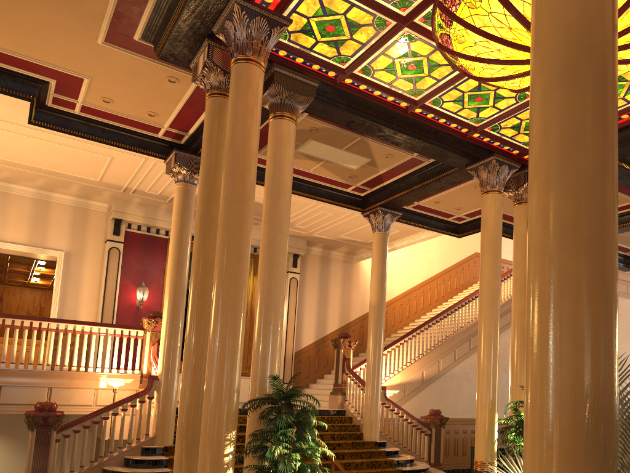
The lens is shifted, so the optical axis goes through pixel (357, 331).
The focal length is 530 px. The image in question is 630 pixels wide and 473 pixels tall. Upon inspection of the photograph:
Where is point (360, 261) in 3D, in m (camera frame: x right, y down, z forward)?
(0.09, -2.31, 17.55)

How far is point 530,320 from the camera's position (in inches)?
85.0

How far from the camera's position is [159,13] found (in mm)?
6112

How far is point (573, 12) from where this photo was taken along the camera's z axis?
7.09 ft

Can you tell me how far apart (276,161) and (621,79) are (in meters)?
4.68

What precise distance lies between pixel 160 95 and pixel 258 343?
171 inches

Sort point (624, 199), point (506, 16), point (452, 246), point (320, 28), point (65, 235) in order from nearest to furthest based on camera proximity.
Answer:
point (506, 16) → point (320, 28) → point (624, 199) → point (65, 235) → point (452, 246)

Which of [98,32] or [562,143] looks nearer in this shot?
[562,143]

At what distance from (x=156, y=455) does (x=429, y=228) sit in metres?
7.96

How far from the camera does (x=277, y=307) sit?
654cm

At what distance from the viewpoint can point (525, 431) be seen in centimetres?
214

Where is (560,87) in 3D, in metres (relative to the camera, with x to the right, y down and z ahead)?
(0.80, -0.98, 2.15)

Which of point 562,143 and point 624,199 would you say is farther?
point 624,199

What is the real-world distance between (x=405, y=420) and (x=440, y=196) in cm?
492

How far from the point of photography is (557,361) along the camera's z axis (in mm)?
2027

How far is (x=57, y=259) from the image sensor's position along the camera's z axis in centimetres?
1261

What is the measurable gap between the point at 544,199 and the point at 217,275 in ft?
12.8

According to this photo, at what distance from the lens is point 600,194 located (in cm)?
207

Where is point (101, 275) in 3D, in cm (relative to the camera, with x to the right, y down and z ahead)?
(-628, -138, 1312)

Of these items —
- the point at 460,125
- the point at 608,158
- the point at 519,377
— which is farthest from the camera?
the point at 519,377

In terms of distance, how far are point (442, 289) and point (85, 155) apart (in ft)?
41.1

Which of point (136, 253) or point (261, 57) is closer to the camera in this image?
point (261, 57)

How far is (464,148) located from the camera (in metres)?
8.90
